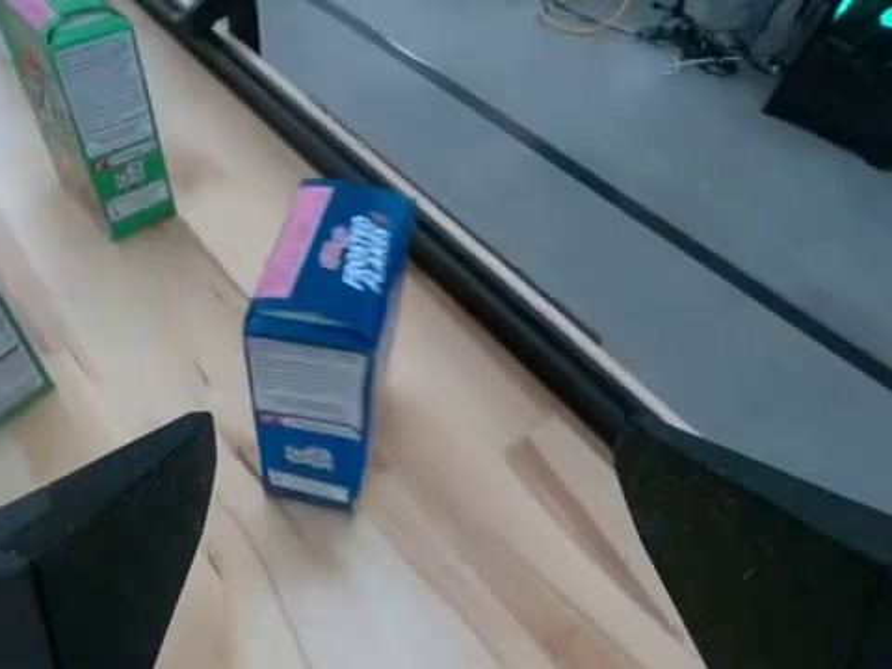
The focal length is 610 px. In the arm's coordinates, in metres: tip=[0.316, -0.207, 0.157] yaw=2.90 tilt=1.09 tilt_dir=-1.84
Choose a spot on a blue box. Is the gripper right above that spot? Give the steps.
Blue box: at (326, 342)
Where the gripper would land: (366, 668)
Offset right in the picture: about -0.020 m
Offset up in the picture: about 0.059 m
Picture right, in the arm's axes = (cos(yaw), sin(yaw)) = (cos(2.90), sin(2.90)) = (-0.971, 0.239)
Picture up, in the arm's axes = (-sin(yaw), cos(yaw)) = (-0.239, -0.971)
Move = offset right * picture right + offset up * picture up = -0.020 * (-0.971, 0.239) + 0.059 * (-0.239, -0.971) = (0.005, -0.062) m
New position = tip + move = (0.316, -0.207) + (0.005, -0.062) = (0.321, -0.269) m
Distance to move = sqrt(0.005^2 + (-0.062)^2) = 0.062 m
Lined up (within 0.02 m)? 0.062 >= 0.02, so no
